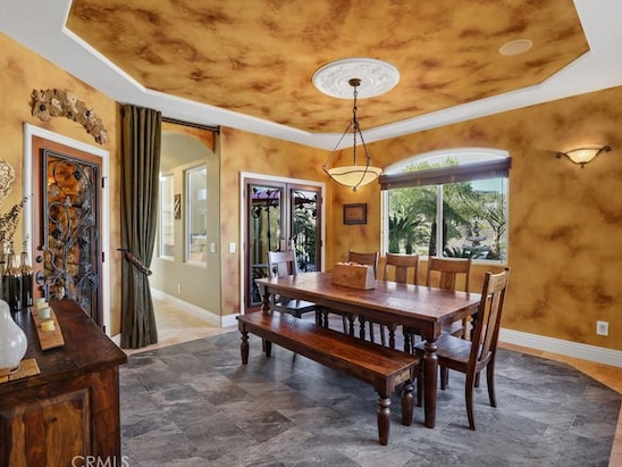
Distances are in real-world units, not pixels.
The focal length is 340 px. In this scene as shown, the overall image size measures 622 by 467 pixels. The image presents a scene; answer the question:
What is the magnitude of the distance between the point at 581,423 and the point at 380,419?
1.46 metres

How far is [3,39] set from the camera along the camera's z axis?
2.51m

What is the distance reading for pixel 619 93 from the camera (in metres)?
3.27

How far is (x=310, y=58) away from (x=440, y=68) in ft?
3.98

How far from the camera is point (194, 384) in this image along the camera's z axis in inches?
118

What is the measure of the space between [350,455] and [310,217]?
418cm

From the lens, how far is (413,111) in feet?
13.9

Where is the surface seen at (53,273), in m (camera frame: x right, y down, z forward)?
(-2.32, 0.36, 3.12)

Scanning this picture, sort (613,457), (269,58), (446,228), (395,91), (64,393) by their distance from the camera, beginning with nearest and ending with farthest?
(64,393)
(613,457)
(269,58)
(395,91)
(446,228)

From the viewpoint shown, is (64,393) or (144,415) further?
(144,415)

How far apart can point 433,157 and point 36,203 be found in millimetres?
4561

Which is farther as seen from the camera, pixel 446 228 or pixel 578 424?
pixel 446 228

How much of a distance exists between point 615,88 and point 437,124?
182 cm

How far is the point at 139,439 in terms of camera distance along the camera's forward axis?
223 cm

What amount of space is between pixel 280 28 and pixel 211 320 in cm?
386

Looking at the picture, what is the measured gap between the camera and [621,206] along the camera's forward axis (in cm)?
328

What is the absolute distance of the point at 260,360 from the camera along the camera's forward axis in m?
3.50

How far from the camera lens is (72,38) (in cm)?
257

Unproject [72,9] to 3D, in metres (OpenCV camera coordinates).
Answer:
(-1.59, -1.49, 2.28)

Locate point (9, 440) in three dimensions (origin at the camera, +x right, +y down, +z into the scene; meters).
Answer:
(-0.96, 0.66, 1.11)

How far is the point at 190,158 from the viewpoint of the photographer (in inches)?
218

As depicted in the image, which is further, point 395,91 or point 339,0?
point 395,91

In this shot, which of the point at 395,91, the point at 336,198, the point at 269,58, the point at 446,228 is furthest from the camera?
the point at 336,198
